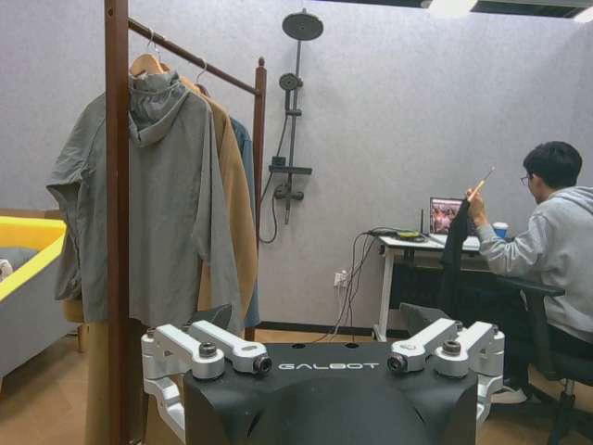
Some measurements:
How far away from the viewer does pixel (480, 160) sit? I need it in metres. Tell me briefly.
Roughly 2.38m.

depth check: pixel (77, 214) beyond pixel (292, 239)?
no

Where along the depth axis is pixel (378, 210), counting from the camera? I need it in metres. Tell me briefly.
Maybe 2.43m.

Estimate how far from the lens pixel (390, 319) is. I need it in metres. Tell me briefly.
It's 2.40m away.

